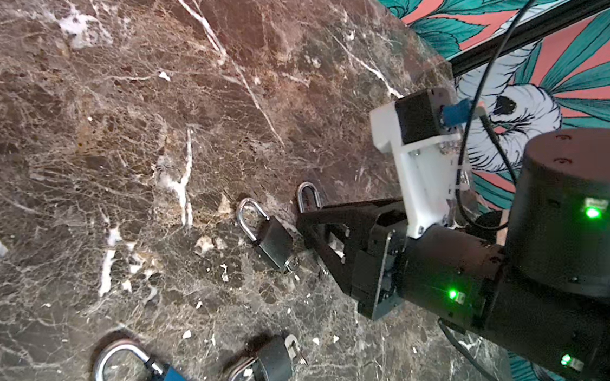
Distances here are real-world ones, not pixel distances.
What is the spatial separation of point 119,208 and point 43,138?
57mm

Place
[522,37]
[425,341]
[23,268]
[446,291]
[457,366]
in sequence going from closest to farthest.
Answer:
[23,268], [446,291], [425,341], [457,366], [522,37]

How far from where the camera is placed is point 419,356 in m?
0.45

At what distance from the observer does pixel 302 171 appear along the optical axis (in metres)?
0.36

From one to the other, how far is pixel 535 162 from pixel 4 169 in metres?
0.27

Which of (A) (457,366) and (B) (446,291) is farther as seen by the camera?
(A) (457,366)

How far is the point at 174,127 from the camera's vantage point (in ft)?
0.85

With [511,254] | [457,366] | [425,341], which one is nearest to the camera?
[511,254]

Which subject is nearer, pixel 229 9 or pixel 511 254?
pixel 511 254

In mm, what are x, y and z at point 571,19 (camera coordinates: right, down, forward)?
(457, -280, 753)

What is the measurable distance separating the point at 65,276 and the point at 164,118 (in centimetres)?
12.3

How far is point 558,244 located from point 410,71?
48.8 centimetres

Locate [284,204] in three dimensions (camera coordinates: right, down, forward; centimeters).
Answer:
(-2.2, 1.2, 33.3)

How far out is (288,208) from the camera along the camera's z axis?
0.34 meters

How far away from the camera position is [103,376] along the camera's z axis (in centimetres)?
17.9

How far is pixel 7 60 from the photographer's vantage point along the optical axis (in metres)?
0.18

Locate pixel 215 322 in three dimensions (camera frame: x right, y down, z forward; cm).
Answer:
(-6.5, 8.8, 24.9)

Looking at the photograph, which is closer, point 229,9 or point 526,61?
point 229,9

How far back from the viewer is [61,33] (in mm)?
210

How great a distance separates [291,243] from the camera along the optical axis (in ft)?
1.02

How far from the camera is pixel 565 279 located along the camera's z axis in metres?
0.20

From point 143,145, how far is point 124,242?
0.07m

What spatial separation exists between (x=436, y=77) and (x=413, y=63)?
0.298 feet
